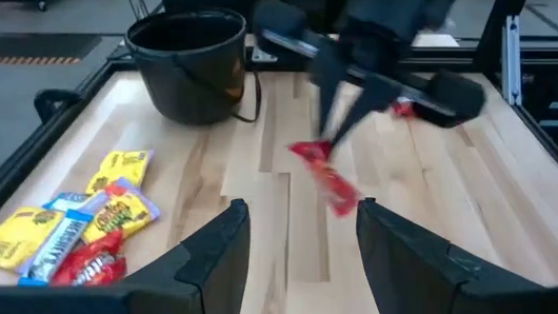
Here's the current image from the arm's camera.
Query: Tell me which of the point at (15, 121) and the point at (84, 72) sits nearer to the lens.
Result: The point at (15, 121).
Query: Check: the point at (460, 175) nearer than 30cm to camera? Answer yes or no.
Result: No.
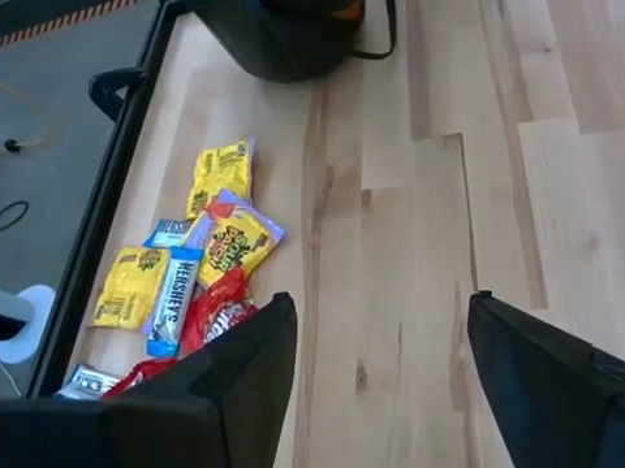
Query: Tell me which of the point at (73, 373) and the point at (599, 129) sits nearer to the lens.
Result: The point at (599, 129).
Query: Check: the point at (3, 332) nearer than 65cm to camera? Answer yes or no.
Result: No.
